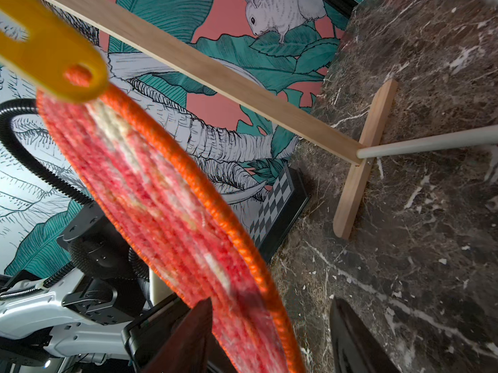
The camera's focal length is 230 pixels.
Can you confirm the insole near (173,197) lies to the right of the end effector?
A: Yes B: No

B

